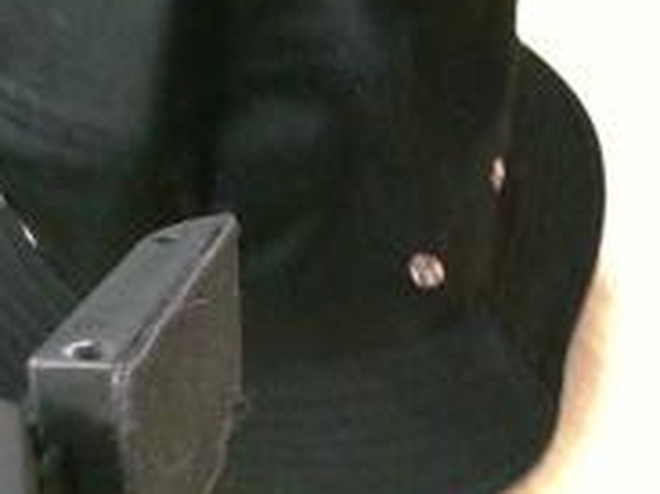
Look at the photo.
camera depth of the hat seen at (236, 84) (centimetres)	17.7
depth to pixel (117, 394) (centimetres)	6.8
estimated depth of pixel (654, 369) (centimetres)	30.2
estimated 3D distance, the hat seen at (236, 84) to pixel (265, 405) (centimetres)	11.0
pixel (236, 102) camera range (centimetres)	17.9
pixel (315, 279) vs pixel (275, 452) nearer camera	pixel (315, 279)
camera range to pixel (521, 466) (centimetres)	25.0
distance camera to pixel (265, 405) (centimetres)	24.6
